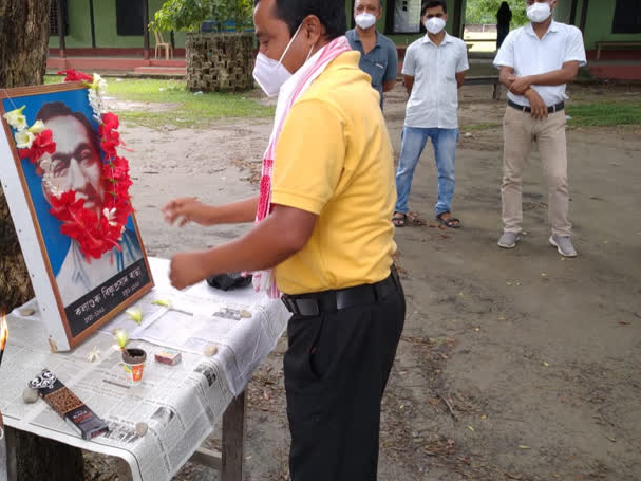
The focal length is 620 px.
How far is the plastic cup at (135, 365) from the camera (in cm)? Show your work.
Opposite edges: (134, 347), (134, 382)
True size ≈ 9.5 cm
Size in the image = 382 − 347 = 35 px
Depth = focal length × true size / size in the image = 620 × 9.5 / 35 = 168.3 cm
